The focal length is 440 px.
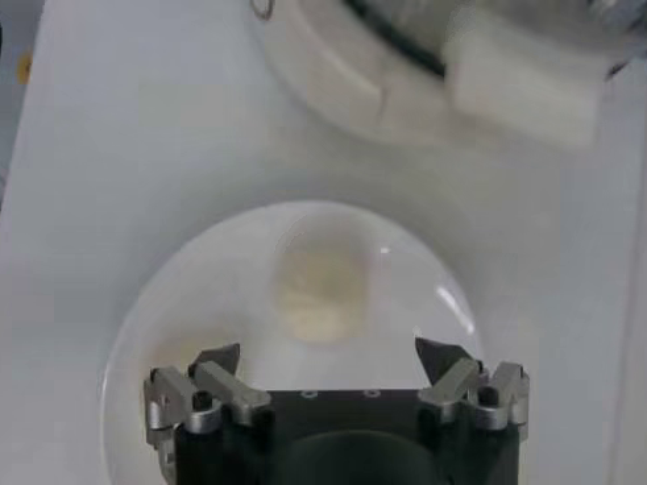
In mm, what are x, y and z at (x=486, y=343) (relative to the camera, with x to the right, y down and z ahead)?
(154, 95, 413)

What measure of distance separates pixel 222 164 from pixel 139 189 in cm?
6.7

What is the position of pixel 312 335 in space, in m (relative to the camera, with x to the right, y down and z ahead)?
(-0.009, 0.077, 0.360)

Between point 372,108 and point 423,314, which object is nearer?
point 372,108

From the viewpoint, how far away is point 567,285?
1.454ft

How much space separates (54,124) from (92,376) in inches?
7.45

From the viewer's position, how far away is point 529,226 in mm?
433

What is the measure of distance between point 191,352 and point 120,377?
5.2cm

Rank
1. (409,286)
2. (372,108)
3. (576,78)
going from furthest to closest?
(409,286)
(372,108)
(576,78)

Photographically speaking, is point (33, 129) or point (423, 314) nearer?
point (33, 129)

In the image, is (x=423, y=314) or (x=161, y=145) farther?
(x=423, y=314)

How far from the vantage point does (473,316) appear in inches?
16.16

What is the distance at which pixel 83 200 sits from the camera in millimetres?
319

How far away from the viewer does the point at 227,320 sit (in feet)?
1.11

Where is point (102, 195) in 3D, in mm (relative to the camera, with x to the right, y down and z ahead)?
(-168, -35, 322)

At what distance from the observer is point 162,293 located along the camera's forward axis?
12.24 inches

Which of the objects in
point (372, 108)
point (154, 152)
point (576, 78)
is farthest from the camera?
point (154, 152)

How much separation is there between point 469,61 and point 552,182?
30.4 centimetres

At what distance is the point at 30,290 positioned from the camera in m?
0.30

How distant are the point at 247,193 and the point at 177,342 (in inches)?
5.07

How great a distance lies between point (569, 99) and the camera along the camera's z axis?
0.20 metres

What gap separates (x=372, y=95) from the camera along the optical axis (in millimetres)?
281

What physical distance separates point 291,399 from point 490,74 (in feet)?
0.52
